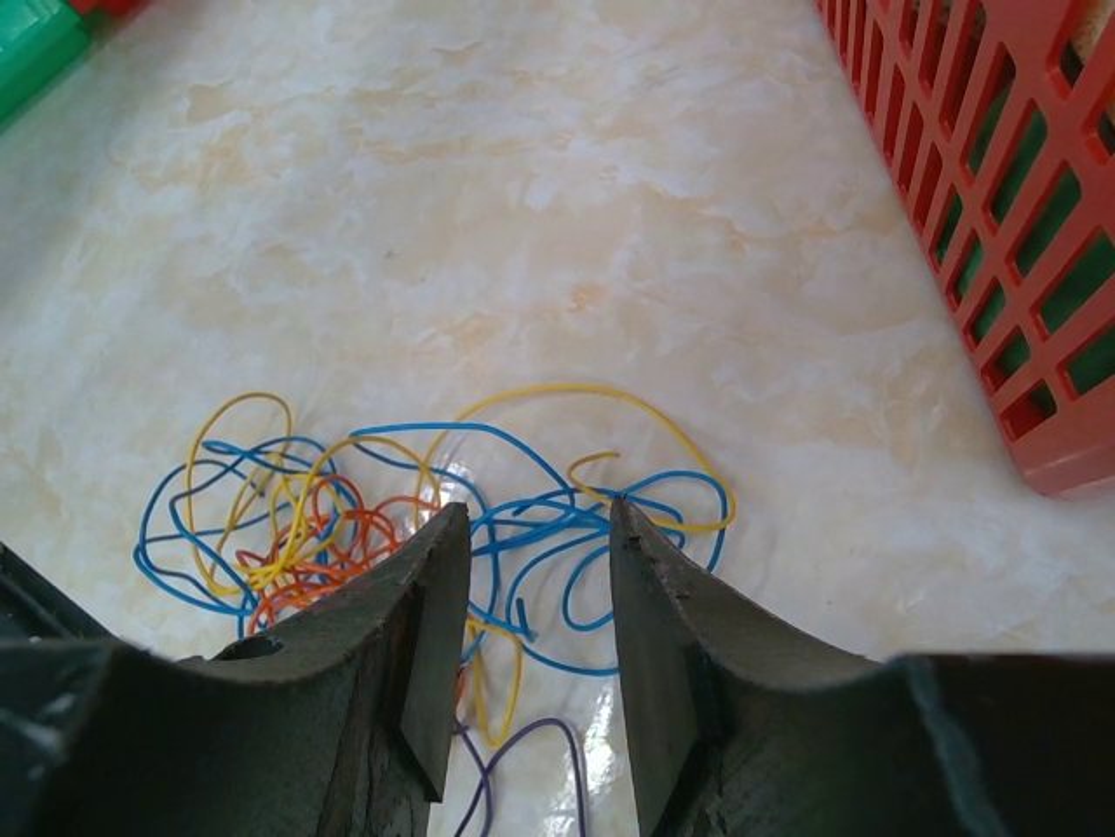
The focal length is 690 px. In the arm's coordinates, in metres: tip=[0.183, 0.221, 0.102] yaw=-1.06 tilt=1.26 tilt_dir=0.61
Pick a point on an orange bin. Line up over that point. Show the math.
Orange bin: at (985, 96)
Going straight down, the gripper lands at: (621, 580)
Offset right in the picture ≈ 0.103 m
Offset up in the picture ≈ 0.086 m
Picture right, in the arm's axes = (cos(yaw), sin(yaw)) = (cos(-1.06), sin(-1.06)) = (0.489, -0.872)
Picture up, in the arm's axes = (-sin(yaw), cos(yaw)) = (0.872, 0.489)
Move = offset right × picture right + offset up × picture up = 0.103 × (0.489, -0.872) + 0.086 × (0.872, 0.489) = (0.125, -0.048) m
New position = tip + move = (0.183, 0.221) + (0.125, -0.048) = (0.308, 0.173) m
Distance to move = √(0.125² + (-0.048)²) = 0.134 m
Already lined up (within 0.02 m)? 0.134 ≥ 0.02, so no
